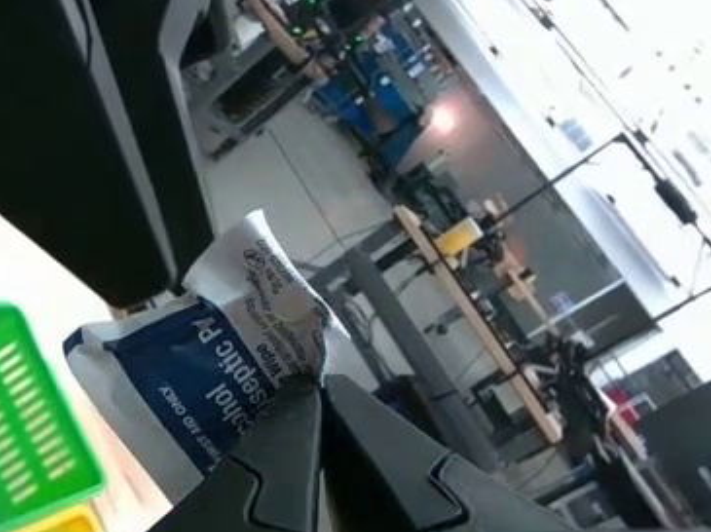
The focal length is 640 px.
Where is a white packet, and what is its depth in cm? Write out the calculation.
Pixel: (182, 369)
Endpoints: (113, 426), (309, 285)
Span in pixels = √((309 - 113)² + (426 - 285)²) = 241 px
True span ≈ 3.9 cm
Depth = focal length × true span / span in pixels = 640 × 3.9 / 241 = 10.4 cm
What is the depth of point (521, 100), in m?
3.95
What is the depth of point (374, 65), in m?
4.40
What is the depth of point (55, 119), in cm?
9.3
